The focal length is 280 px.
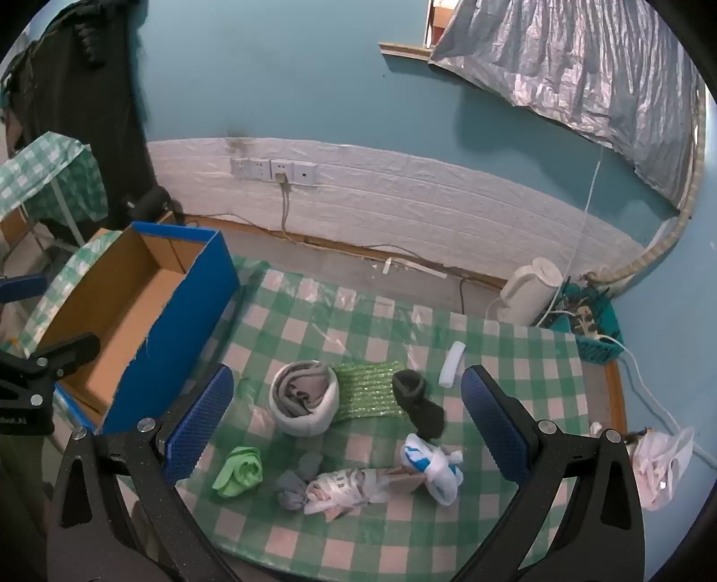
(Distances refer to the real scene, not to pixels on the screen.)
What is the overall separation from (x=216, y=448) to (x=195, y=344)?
13.9 cm

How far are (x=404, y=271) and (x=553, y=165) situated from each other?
0.638 metres

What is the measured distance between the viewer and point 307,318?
0.395m

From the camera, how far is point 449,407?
33.0 cm

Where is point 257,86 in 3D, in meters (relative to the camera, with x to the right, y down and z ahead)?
(-0.270, -0.616, 0.639)

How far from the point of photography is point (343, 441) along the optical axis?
296 millimetres

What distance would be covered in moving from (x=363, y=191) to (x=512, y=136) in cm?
49.3

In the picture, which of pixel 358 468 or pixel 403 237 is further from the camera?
pixel 403 237

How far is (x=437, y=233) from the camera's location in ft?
2.884

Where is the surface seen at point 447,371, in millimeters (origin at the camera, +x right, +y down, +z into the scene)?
(139, 112, 352)

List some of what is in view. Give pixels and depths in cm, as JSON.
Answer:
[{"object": "white kettle", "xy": [531, 291], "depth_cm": 69.6}, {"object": "black sock", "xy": [419, 402], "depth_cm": 29.9}, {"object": "counter", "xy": [515, 353], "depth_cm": 37.0}, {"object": "crumpled green cloth", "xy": [239, 469], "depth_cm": 23.1}, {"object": "small white tube", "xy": [451, 369], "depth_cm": 35.2}]

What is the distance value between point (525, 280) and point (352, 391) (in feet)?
2.140

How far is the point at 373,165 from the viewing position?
766 mm

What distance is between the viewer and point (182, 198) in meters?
1.059

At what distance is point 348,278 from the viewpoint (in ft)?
3.133

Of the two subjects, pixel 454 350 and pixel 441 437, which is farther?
pixel 454 350

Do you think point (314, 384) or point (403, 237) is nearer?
point (314, 384)

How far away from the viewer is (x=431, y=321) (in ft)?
1.298
